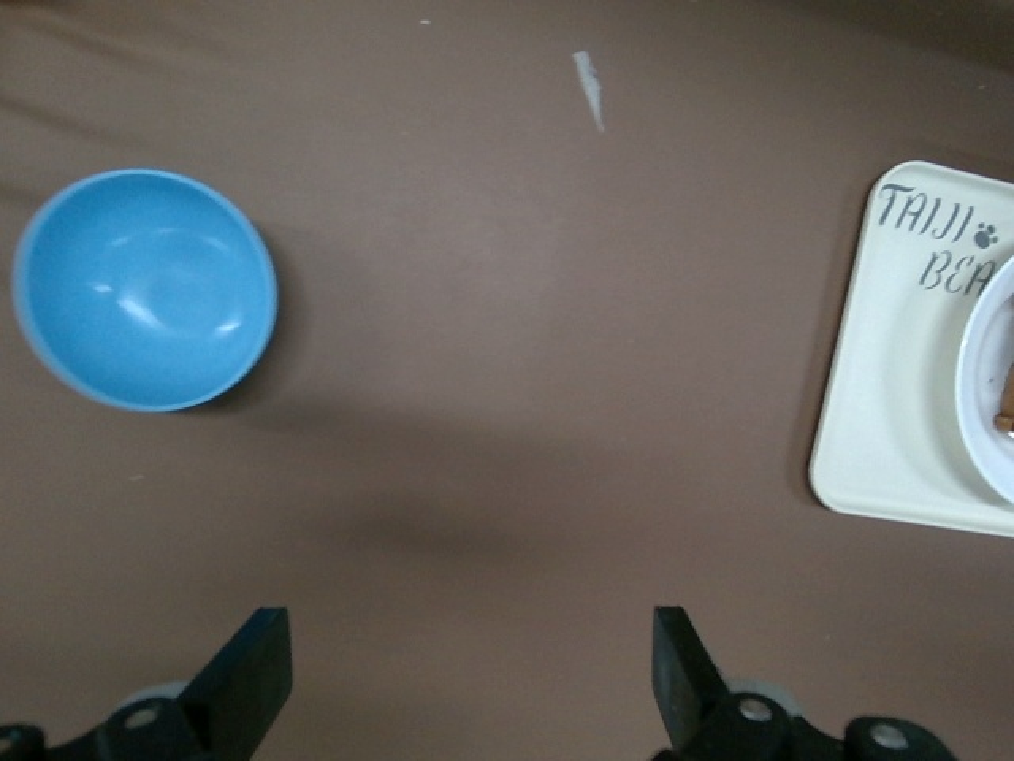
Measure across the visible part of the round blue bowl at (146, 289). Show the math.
Real size ≈ 13.6 cm
Edge pixels: (144, 170), (144, 409)
Size in the image = 409 - 170 = 239 px
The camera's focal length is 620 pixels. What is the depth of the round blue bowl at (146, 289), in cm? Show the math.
Distance from the camera = focal length * real size / size in the image = 620 * 13.6 / 239 = 35.3 cm
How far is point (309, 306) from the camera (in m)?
0.403
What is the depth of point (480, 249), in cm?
41.5
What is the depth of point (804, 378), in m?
0.458
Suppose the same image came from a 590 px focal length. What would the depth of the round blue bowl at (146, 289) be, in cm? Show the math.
Distance from the camera = focal length * real size / size in the image = 590 * 13.6 / 239 = 33.6 cm
